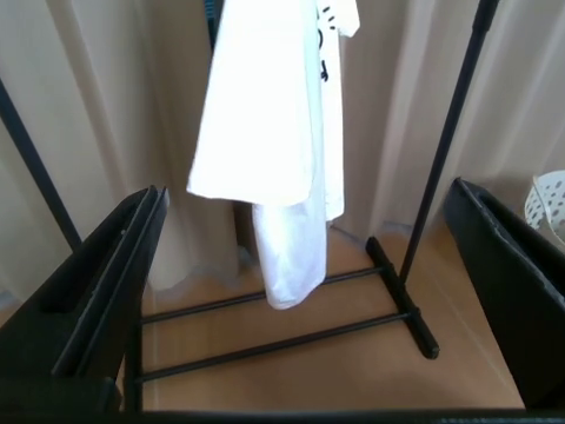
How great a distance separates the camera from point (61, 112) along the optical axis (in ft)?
2.44

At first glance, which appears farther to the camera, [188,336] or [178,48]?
[188,336]

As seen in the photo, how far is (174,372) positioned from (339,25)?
2.917 feet

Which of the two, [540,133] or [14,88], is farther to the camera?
[540,133]

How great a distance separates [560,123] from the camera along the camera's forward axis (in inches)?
45.17

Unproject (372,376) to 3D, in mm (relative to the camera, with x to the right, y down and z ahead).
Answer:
(229, 416, 974)

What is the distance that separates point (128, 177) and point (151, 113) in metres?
0.15

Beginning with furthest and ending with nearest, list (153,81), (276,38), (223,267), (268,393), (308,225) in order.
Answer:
(223,267)
(268,393)
(153,81)
(308,225)
(276,38)

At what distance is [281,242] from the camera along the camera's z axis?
63.3cm

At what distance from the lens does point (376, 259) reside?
1.23 m

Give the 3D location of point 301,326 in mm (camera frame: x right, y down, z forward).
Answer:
(56, 321, 1079)

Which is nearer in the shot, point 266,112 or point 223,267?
point 266,112

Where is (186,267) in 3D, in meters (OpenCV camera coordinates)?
(-0.282, 0.165, 1.140)

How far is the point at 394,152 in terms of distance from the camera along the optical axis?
3.538 feet

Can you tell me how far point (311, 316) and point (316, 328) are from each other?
0.126 ft

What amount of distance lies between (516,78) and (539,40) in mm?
99

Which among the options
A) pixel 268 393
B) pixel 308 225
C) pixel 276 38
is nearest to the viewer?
pixel 276 38

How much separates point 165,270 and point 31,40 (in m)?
0.64

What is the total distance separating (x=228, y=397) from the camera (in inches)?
37.18

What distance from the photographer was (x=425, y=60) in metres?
0.94

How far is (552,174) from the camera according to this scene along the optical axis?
1017 mm

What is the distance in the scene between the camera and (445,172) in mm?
1140

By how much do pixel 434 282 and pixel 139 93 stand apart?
3.183 feet
